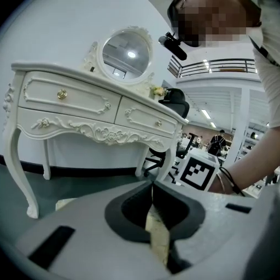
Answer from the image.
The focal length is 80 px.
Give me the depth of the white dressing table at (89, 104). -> About 0.263 m from the camera.
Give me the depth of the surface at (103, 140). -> About 0.328 m from the camera.
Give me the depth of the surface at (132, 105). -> About 0.339 m from the camera.
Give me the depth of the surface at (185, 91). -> About 2.727 m from the camera.
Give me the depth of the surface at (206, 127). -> About 4.458 m from the camera.
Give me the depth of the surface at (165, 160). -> About 0.620 m from the camera.
